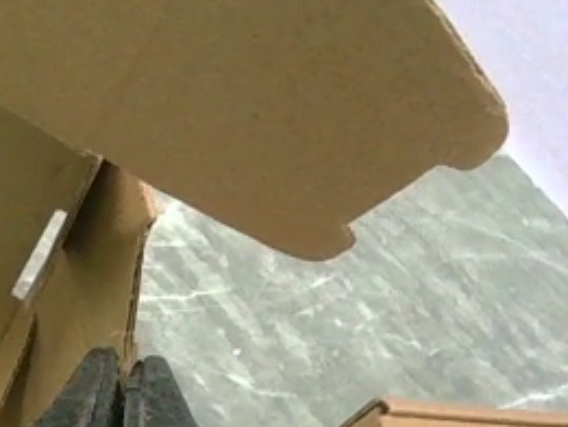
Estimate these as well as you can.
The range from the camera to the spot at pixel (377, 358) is 35.8 cm.
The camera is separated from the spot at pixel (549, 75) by 53.6 cm.
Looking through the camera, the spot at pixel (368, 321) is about 37.0 cm away.
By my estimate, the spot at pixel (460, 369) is 38.3 cm from the camera.
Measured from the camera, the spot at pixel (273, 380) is 31.8 cm away.
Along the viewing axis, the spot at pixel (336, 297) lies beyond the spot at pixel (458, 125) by 24.1 cm.
